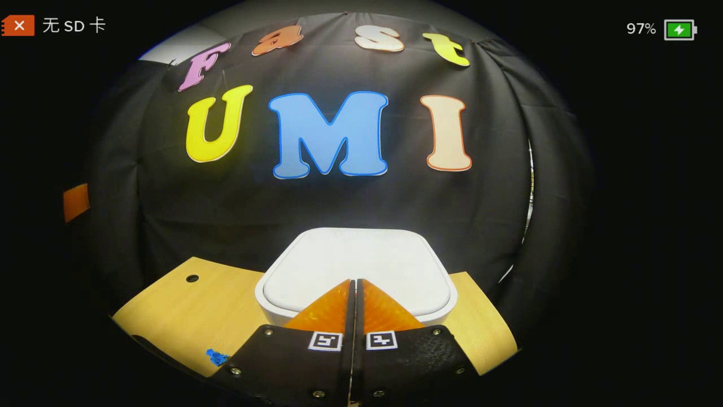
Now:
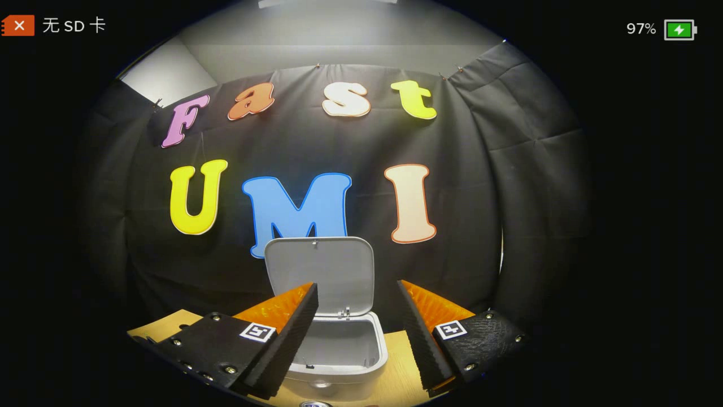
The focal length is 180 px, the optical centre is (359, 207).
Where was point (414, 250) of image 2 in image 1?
[448, 182]
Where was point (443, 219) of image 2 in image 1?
[478, 154]
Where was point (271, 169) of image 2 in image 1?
[301, 89]
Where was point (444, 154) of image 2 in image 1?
[478, 96]
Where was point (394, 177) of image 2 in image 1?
[430, 104]
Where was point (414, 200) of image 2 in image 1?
[451, 129]
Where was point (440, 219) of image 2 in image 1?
[475, 153]
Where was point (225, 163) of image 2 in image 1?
[249, 87]
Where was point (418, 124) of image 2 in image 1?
[452, 67]
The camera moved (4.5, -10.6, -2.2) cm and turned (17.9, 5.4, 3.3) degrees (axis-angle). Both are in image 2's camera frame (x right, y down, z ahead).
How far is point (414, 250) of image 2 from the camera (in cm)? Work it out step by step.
Same point in image 1: (448, 182)
Lens distortion: too large to triangulate
Depth by eye ~ 57.0 cm
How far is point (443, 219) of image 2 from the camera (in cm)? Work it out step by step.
Same point in image 1: (478, 154)
Lens distortion: too large to triangulate
Depth by eye ~ 59.1 cm
